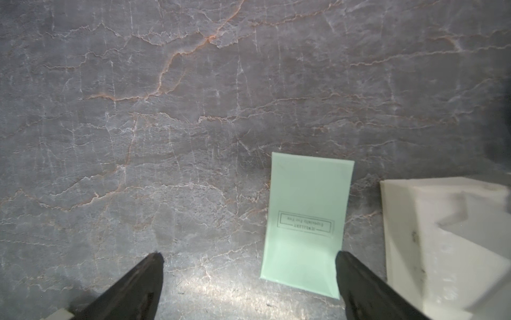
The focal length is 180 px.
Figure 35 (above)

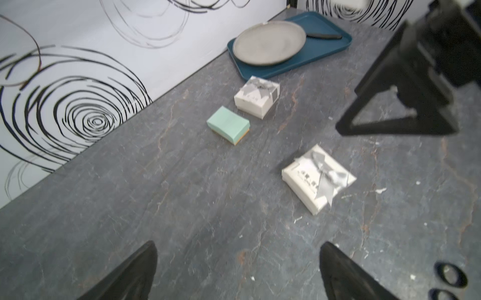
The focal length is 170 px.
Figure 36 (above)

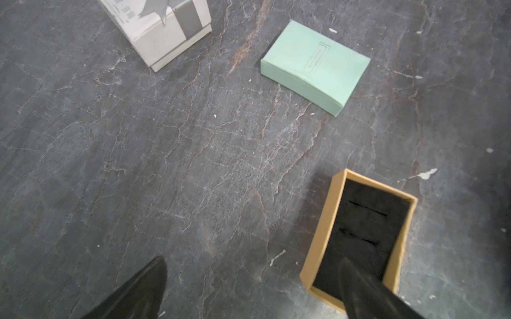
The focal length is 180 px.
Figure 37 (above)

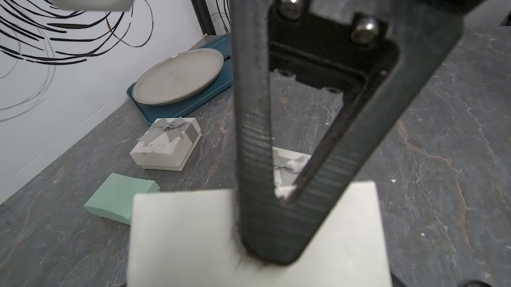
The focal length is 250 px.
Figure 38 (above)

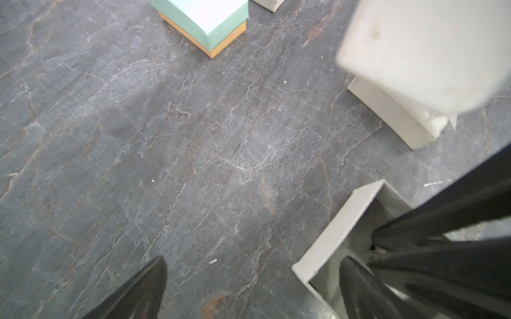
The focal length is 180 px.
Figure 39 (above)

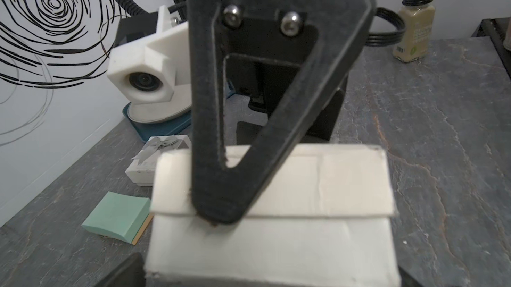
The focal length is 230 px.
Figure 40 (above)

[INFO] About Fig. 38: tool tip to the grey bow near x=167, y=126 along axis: 10.7 in
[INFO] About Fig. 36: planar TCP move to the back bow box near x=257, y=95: right 1.5 in, up 0.9 in
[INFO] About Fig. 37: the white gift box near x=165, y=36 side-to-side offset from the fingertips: left 3.1 in
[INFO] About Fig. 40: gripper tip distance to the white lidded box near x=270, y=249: 1.3 in
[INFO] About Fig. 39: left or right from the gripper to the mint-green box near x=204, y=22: left
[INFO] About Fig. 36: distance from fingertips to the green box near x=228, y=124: 10.7 in
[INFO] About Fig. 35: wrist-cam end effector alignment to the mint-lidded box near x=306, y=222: right 1.4 in, up 0.2 in
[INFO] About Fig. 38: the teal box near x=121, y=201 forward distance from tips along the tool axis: 6.6 in
